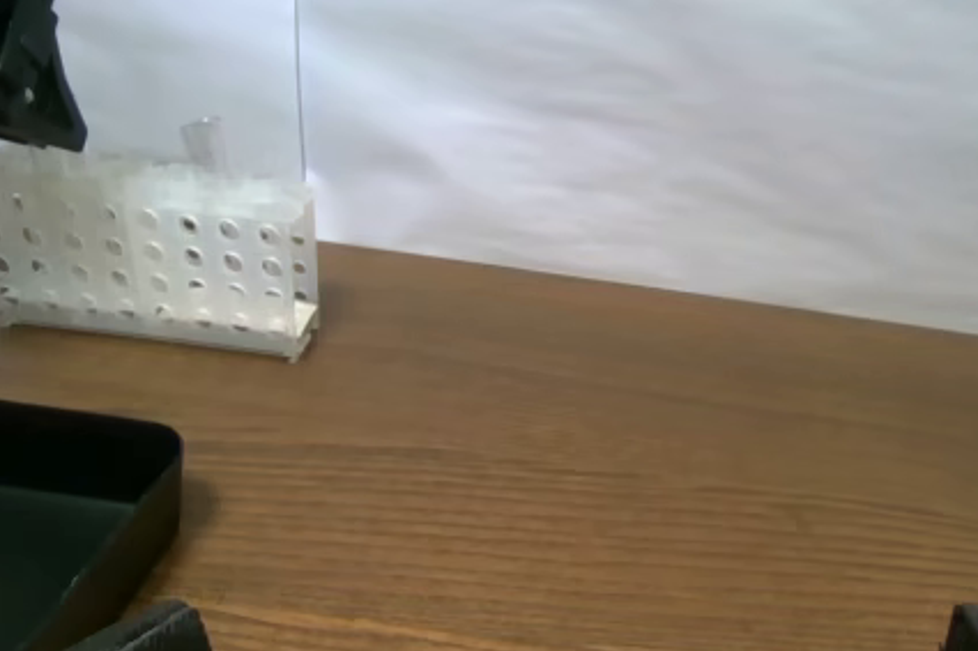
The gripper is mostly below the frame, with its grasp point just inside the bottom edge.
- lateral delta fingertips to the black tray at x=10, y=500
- 26 cm left.
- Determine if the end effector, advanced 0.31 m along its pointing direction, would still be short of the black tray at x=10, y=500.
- No.
